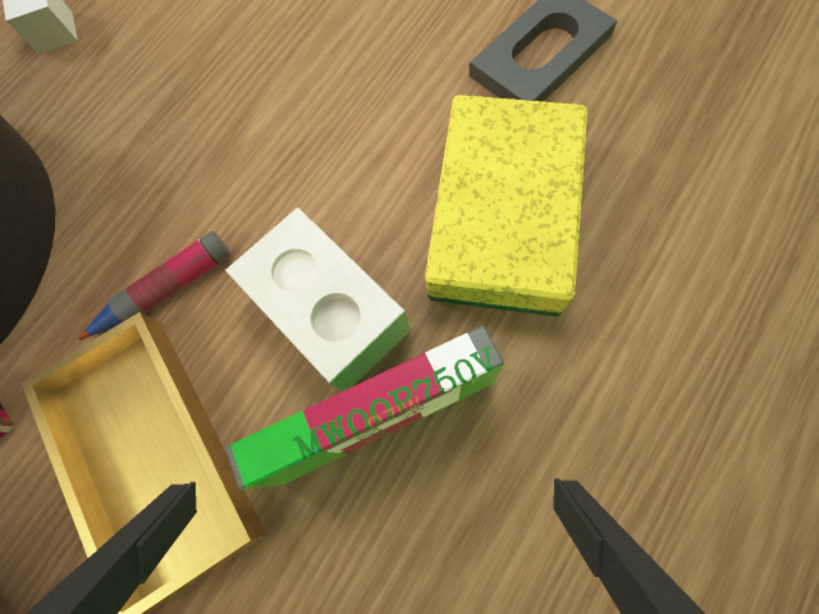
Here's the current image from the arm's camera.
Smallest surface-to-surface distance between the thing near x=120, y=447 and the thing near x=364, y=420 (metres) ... 0.017 m
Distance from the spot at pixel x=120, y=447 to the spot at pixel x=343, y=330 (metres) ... 0.125 m
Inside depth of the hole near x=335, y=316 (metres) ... 0.008 m
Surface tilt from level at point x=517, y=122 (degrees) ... 0 deg
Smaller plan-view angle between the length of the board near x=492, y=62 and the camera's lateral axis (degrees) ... 45 deg
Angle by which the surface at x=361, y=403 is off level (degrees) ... 0 deg
